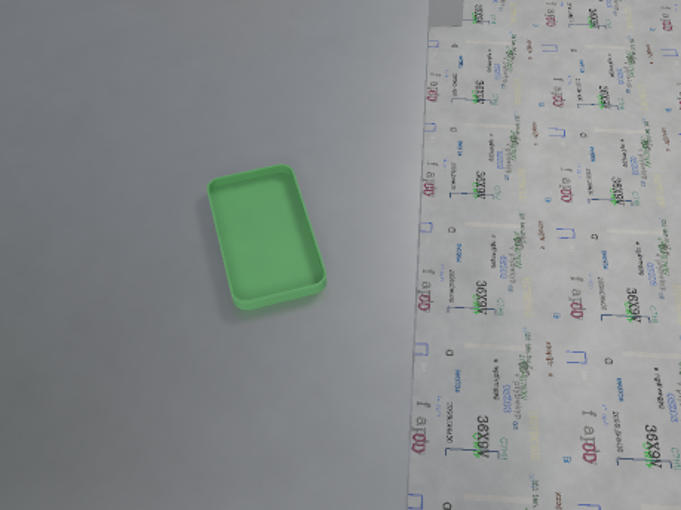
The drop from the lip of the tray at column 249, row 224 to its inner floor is 0.01 metres.
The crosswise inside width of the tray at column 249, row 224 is 0.09 metres.
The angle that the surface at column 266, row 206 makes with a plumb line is 90°.
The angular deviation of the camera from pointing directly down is 37°.
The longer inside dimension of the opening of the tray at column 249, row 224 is 0.17 metres.
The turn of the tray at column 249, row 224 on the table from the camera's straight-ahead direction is 12°.
